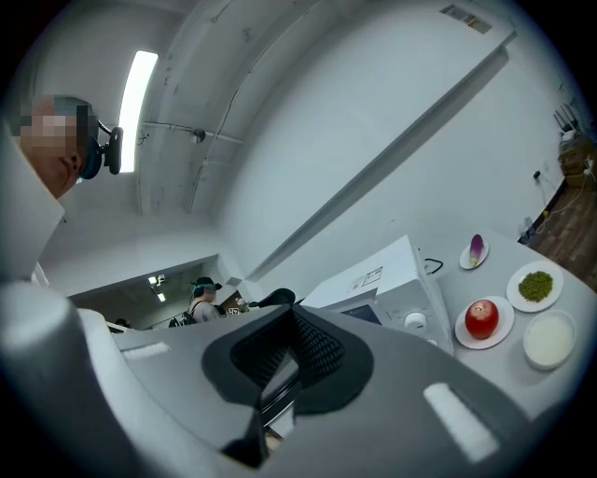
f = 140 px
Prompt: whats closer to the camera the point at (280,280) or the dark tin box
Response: I don't see any dark tin box in this image.

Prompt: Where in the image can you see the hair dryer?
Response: No hair dryer in view, so I can't say.

Prompt: I want to know how far the point at (413,275) is from the point at (395,162). Use feet.
Response: Between the point at (413,275) and the point at (395,162), the distance is 4.2 feet.

Prompt: Give the depth of the microwave relative to the camera. Use feet.
Response: The camera depth at the microwave is 0.9 feet.

